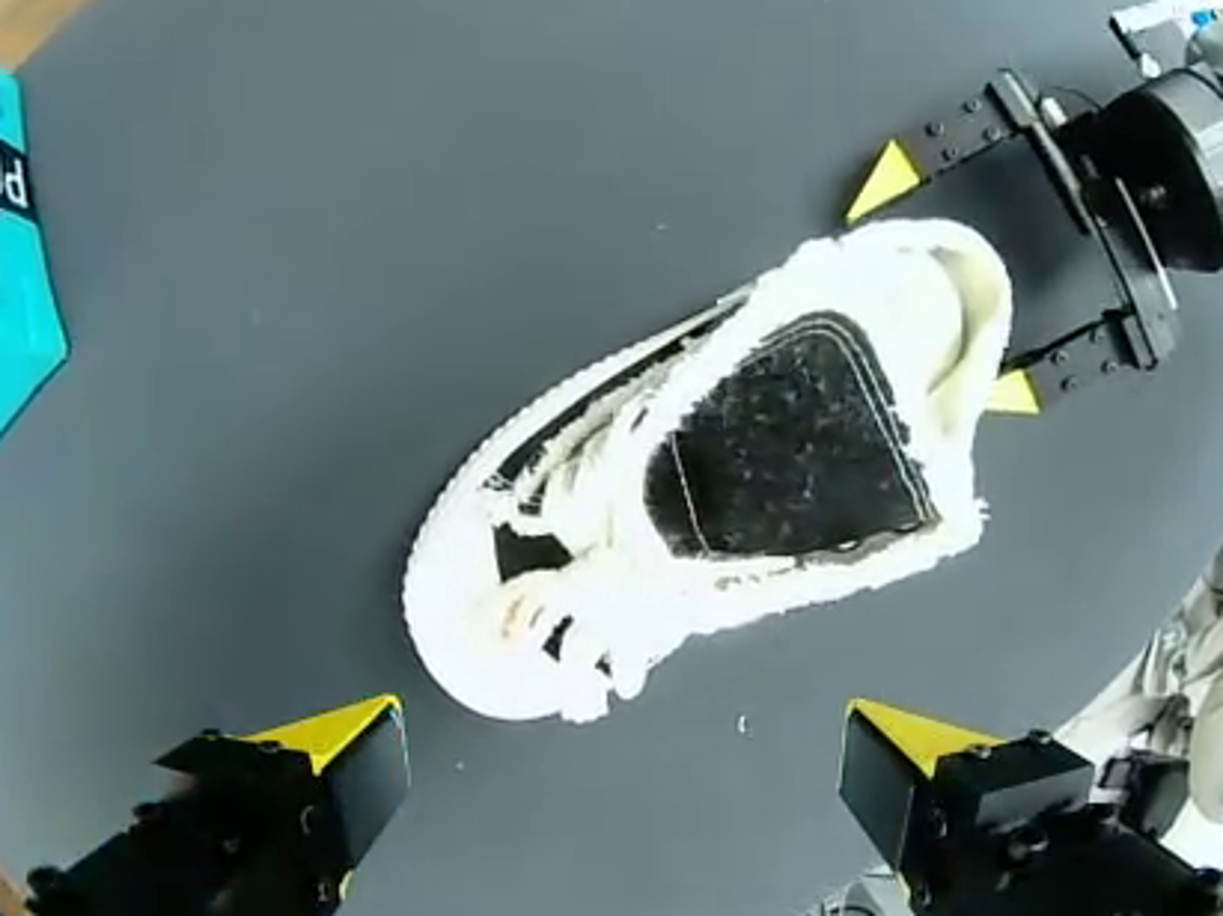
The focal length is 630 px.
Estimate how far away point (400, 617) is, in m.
0.241
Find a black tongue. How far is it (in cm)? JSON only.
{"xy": [790, 465], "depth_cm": 15.2}
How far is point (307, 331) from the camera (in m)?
0.228
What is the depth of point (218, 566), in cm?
23.1
